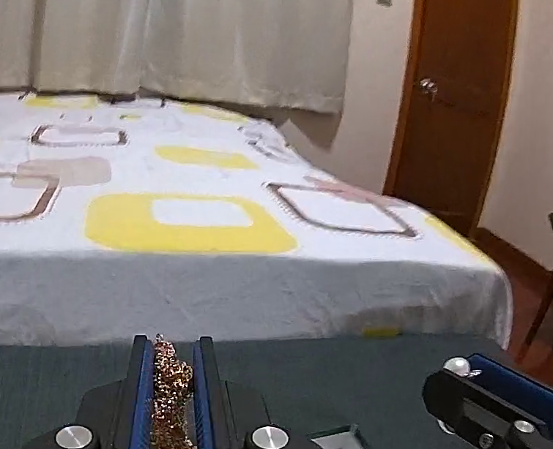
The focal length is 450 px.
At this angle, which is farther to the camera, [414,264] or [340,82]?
[340,82]

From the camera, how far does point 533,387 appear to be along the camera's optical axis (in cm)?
14.5

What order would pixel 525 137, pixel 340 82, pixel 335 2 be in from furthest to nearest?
pixel 525 137
pixel 340 82
pixel 335 2

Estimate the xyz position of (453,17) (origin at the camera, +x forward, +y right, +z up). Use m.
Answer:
(2.084, 0.981, 1.066)

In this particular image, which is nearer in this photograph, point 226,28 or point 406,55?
point 226,28

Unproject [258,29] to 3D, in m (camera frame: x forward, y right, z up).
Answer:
(1.720, -0.042, 0.789)

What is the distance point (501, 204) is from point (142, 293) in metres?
2.608

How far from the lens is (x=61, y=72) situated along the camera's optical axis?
4.976 feet

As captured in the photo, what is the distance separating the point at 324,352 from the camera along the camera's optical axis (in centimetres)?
50.7

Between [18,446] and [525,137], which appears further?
[525,137]

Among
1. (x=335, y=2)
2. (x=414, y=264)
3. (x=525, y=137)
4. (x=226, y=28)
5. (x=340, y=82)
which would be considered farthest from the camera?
(x=525, y=137)

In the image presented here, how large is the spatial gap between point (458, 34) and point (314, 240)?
208.4 centimetres

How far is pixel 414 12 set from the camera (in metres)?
2.020

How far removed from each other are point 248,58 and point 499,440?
1798 millimetres

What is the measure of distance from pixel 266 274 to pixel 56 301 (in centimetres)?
23.5

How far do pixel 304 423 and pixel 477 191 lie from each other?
2521 millimetres

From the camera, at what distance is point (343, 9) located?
6.021 ft

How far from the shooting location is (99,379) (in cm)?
38.8

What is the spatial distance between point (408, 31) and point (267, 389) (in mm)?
2085

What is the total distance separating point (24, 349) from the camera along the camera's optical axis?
0.399 m

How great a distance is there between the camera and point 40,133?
96.7 cm

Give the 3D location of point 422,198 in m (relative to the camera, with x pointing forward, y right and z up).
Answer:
(2.420, 0.815, 0.145)

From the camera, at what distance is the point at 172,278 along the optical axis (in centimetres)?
47.6
